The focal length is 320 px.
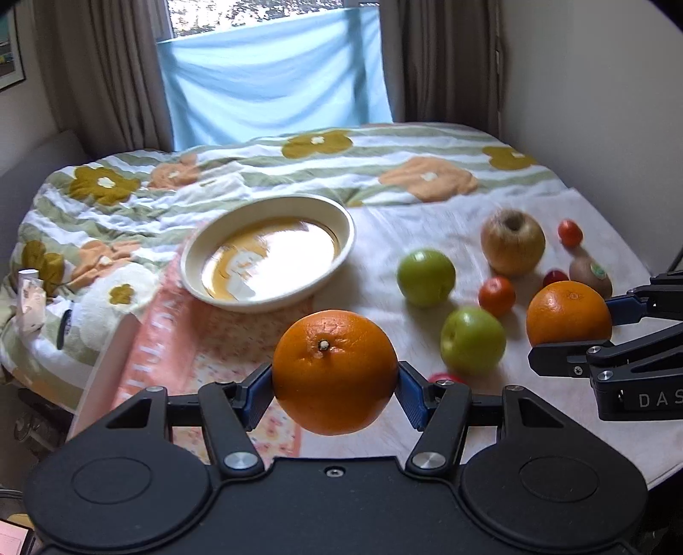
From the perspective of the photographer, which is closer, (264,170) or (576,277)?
(576,277)

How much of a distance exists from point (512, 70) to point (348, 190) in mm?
1046

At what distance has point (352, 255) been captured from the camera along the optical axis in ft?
1.166

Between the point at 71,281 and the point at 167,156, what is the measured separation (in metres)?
0.813

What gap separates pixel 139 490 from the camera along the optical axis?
45 millimetres

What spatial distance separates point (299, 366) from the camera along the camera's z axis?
12.4 cm

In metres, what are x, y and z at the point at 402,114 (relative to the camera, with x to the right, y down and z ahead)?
(0.334, -0.902, 1.363)

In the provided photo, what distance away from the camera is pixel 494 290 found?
0.266m

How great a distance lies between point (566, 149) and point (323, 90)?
1.148m

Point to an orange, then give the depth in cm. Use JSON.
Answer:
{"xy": [335, 372], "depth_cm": 12.0}

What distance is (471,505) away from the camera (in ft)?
0.149

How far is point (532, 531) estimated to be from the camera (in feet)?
0.115

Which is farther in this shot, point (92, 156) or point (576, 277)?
point (92, 156)

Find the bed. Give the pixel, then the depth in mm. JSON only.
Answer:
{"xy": [427, 141], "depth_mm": 1047}

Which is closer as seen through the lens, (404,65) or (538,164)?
(538,164)

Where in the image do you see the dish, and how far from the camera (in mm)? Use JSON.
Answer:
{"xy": [342, 256], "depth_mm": 302}

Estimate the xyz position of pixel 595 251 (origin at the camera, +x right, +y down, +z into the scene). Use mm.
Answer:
(357, -63, 323)

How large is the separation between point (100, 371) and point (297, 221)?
11.59 inches

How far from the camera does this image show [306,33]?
3.700 feet

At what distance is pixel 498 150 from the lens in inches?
38.66
